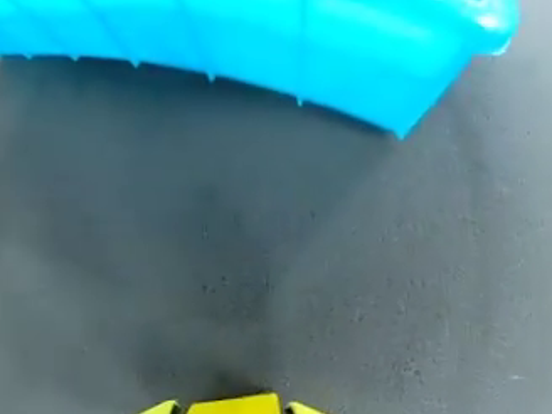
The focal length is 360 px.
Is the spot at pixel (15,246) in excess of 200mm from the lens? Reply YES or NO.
NO
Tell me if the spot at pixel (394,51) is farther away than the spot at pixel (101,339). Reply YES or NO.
NO
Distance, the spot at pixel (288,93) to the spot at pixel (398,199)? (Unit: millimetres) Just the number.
54
